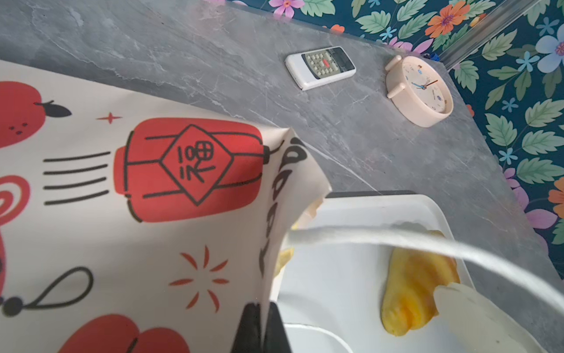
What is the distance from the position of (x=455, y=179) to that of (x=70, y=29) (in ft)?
1.945

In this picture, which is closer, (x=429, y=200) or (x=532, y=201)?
(x=429, y=200)

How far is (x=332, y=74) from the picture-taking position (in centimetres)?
44.8

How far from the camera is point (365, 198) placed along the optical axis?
384 mm

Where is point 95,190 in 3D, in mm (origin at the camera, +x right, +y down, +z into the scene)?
(-126, 8, 191)

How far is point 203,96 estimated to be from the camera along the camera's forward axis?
0.335 m

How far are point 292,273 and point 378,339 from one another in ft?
0.372

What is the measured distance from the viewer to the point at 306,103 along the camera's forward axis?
0.418 m

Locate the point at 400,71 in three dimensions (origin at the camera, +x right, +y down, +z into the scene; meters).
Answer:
(0.205, -0.174, 0.517)

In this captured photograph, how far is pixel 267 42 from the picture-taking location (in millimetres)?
428

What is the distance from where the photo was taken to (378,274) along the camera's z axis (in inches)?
14.07

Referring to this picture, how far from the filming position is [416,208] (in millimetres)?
435

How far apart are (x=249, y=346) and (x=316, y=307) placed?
243 mm

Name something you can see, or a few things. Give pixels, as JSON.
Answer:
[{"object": "paper bag", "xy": [41, 205]}]

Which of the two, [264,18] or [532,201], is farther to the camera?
[532,201]

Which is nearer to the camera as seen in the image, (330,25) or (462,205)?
(462,205)

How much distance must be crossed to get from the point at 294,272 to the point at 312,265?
23 mm

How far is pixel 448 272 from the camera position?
13.31 inches
